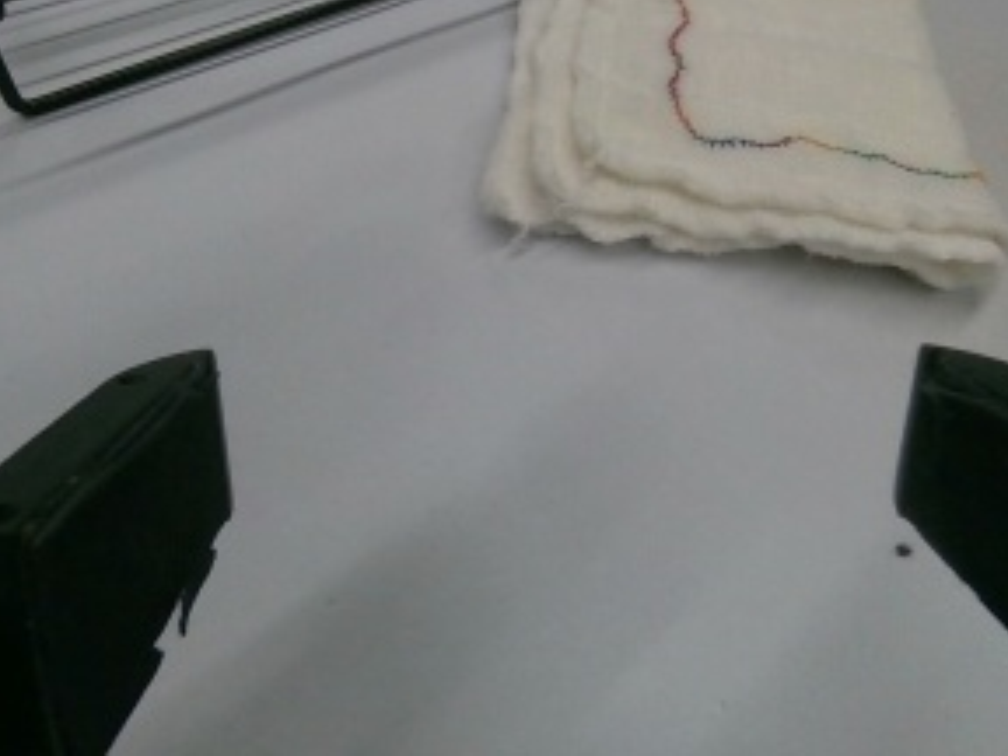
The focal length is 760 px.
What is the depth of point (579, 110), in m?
0.214
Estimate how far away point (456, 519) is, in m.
0.150
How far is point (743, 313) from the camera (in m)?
0.192
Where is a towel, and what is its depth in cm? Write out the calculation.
Location: (733, 117)
Endpoints: (515, 63), (964, 141)
Span in pixels = sqrt((964 - 515)^2 + (141 - 63)^2) = 456 px
True span ≈ 13.6 cm
Distance = focal length * true span / span in pixels = 760 * 13.6 / 456 = 22.7 cm
